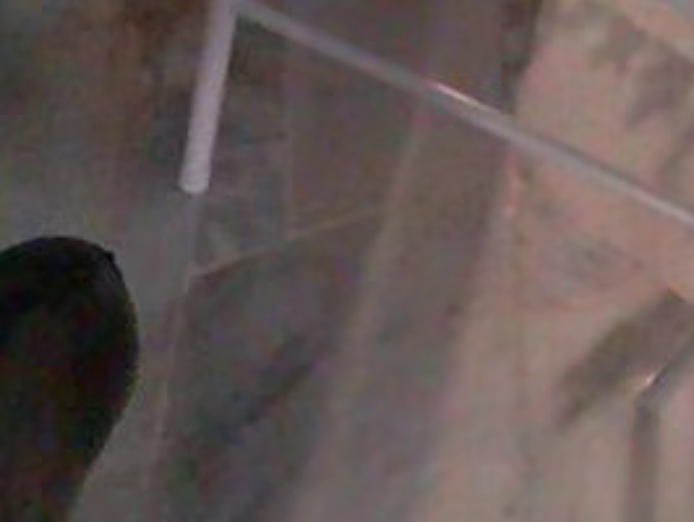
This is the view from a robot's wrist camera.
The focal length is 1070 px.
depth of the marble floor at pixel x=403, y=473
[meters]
It's about 0.788 meters away.

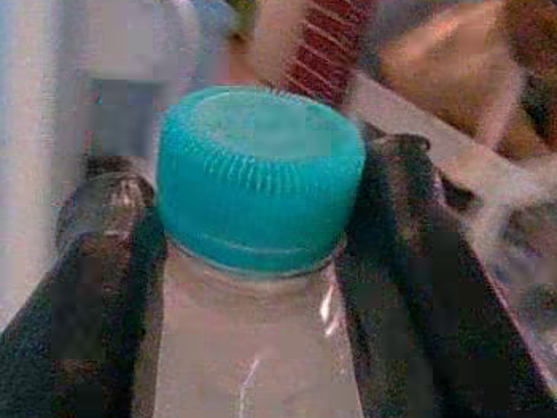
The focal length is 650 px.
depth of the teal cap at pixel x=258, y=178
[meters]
It's about 0.080 meters away.

